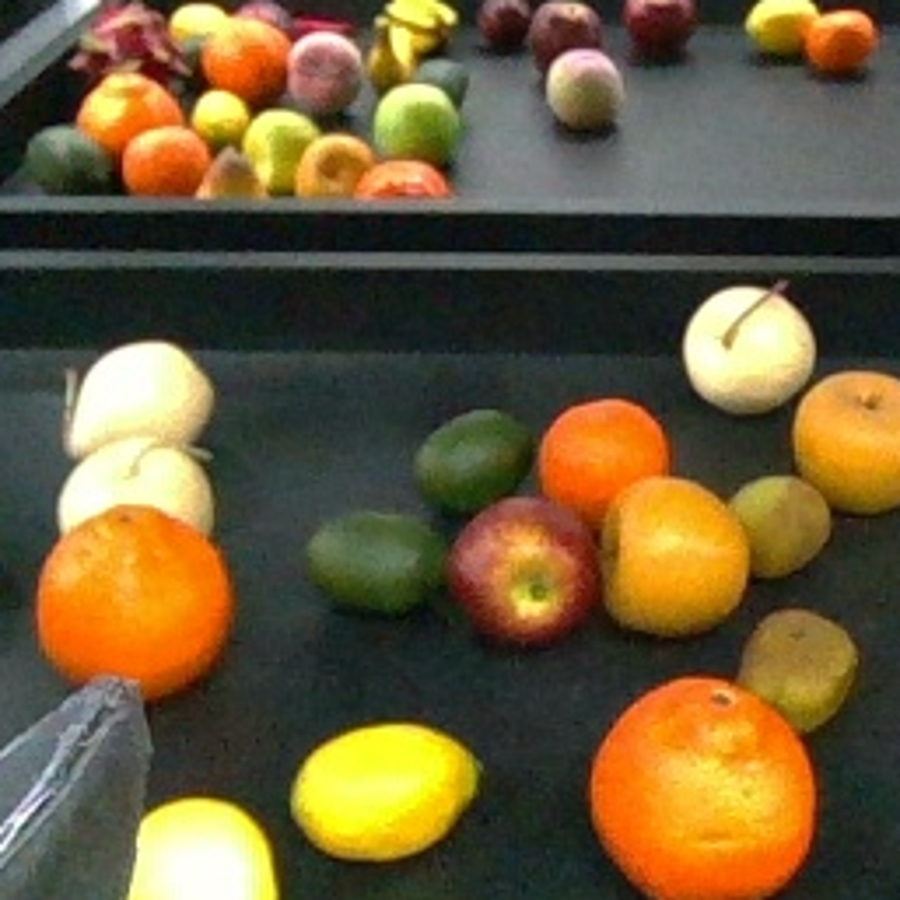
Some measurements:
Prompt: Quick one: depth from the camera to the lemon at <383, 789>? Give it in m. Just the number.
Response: 0.618

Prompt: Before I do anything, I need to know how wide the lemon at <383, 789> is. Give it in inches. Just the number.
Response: 3.3

